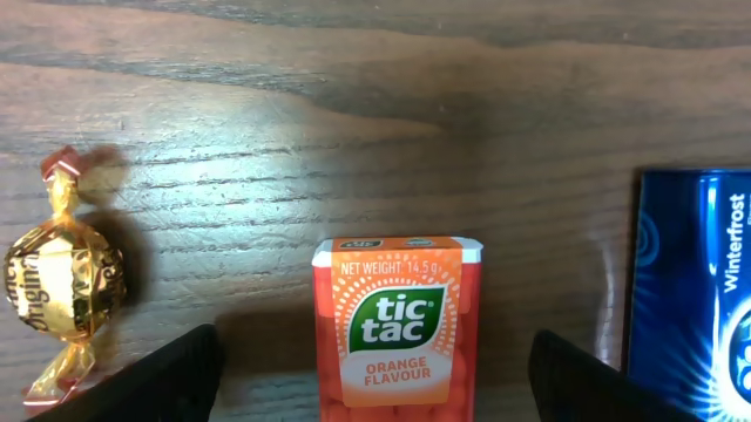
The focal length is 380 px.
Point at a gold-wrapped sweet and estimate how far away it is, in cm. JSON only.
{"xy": [63, 263], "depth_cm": 8.3}
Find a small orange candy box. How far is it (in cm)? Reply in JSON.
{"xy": [394, 283], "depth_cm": 8.5}
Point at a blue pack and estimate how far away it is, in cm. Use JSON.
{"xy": [689, 339], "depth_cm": 8.8}
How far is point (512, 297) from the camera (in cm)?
10.6
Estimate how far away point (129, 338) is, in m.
0.10
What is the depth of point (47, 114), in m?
0.09
